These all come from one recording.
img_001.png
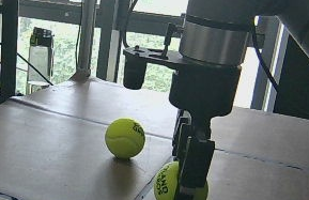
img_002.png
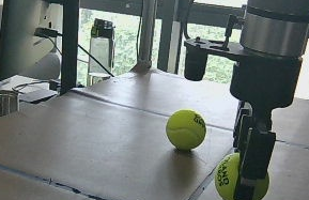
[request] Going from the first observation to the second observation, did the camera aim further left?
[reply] yes
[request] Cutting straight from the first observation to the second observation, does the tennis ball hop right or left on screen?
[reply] right
